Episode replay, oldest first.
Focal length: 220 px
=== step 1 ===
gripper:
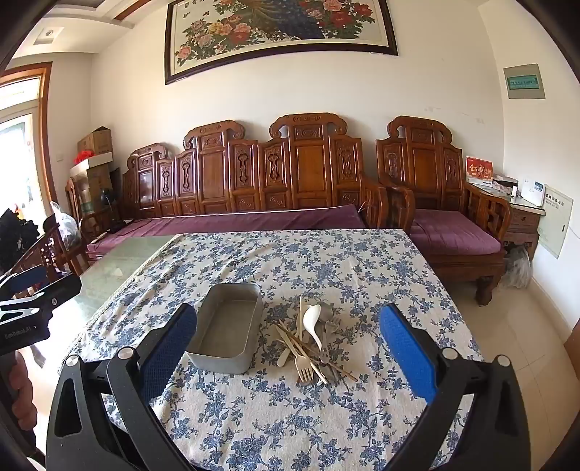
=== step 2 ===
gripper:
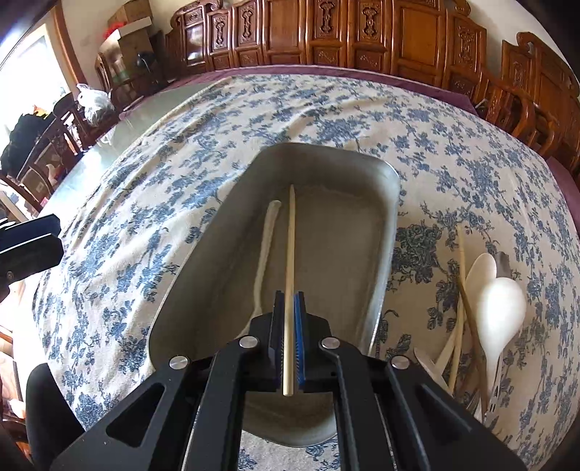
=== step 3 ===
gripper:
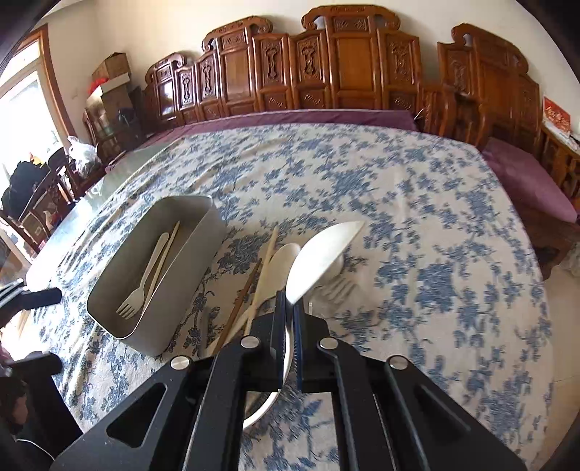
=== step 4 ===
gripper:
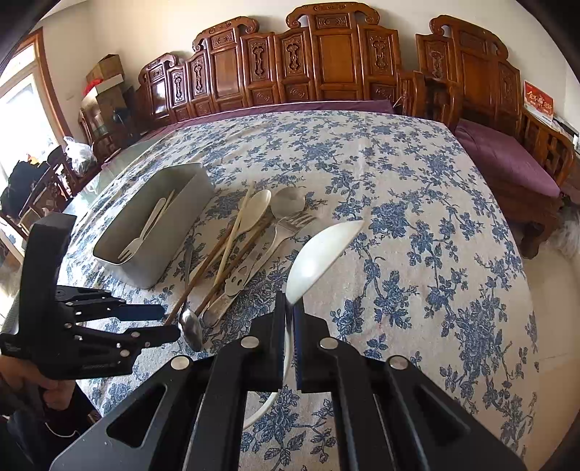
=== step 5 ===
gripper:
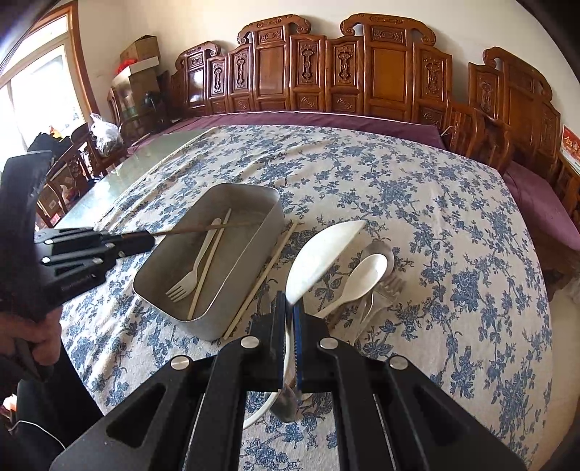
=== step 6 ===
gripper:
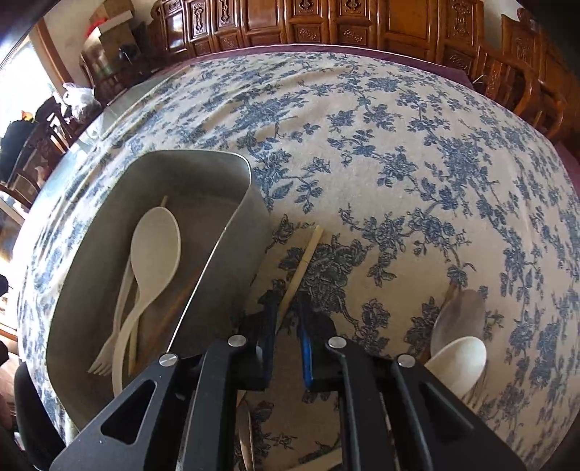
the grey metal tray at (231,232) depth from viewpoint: 10.0 cm
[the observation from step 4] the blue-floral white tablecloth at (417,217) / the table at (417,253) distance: 6.1 cm
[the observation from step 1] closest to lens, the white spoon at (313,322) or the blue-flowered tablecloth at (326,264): the white spoon
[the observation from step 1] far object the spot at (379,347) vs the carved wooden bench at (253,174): the carved wooden bench at (253,174)
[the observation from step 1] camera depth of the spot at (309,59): 117.8 cm
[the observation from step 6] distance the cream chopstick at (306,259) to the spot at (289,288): 2.2 cm
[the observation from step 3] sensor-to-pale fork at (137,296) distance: 23.3 cm
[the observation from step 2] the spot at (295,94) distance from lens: 38.5 cm
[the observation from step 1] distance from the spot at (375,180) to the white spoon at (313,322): 101.0 cm
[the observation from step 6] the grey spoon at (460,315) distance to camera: 9.4 cm
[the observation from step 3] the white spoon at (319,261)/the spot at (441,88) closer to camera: the white spoon at (319,261)
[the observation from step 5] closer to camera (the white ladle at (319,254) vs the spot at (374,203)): the white ladle at (319,254)
